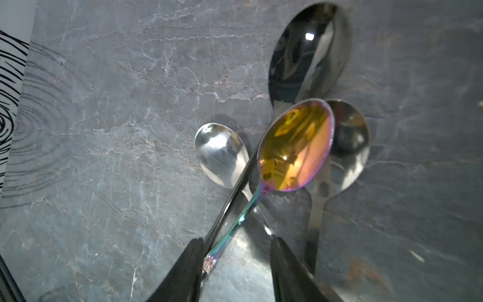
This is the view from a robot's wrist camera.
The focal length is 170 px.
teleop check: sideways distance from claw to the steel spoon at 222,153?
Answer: Left: 1.0 cm.
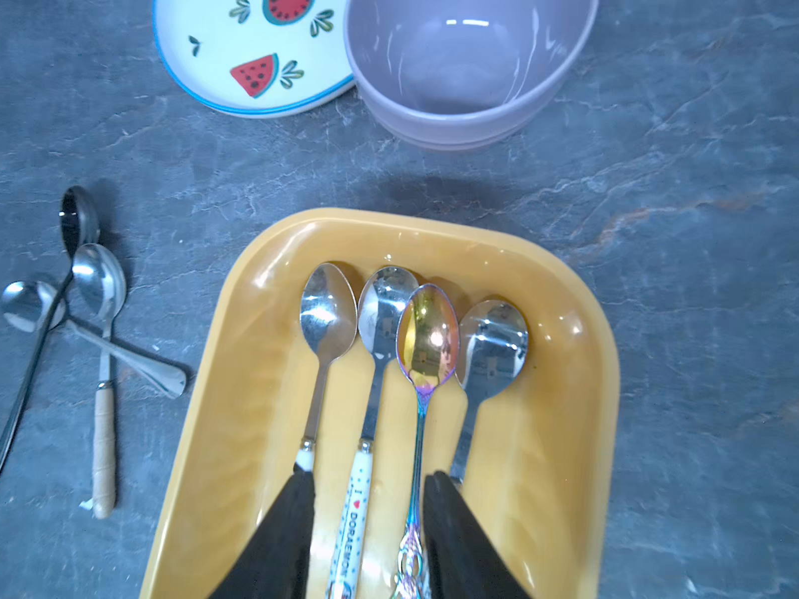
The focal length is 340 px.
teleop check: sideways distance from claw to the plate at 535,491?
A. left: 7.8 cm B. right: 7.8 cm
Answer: B. right: 7.8 cm
